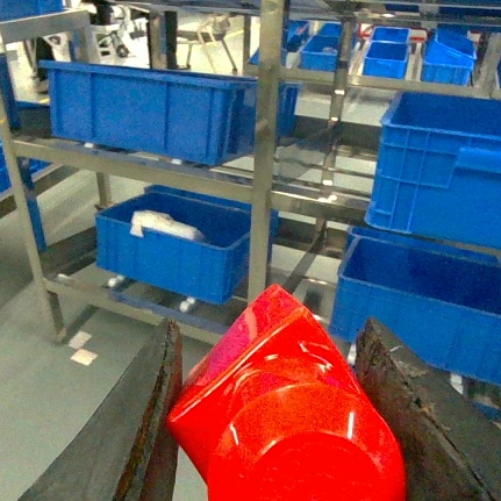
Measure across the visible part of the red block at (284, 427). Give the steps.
Physical span ~ 3.0 cm
Endpoints: (203, 480), (357, 380)
Apparent span = sqrt((357 - 203)**2 + (480 - 380)**2) = 184 px
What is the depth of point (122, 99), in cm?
102.2
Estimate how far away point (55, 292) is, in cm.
133.3
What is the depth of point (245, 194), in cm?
93.0
